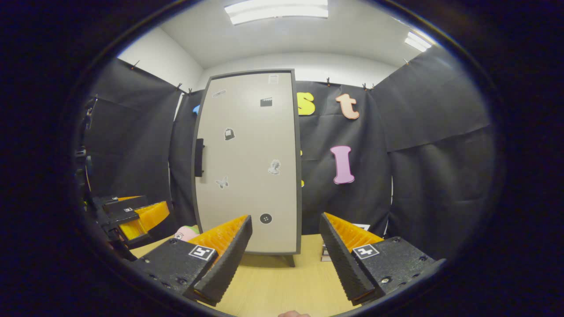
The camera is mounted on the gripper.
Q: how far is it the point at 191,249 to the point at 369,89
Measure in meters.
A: 1.225 m.
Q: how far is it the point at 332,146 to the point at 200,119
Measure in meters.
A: 0.909 m.
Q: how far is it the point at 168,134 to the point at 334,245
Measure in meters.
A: 1.504 m.
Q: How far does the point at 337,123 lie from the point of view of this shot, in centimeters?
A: 102.5 cm.
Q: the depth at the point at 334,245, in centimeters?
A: 9.3 cm.
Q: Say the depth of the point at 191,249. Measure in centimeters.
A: 6.1 cm.
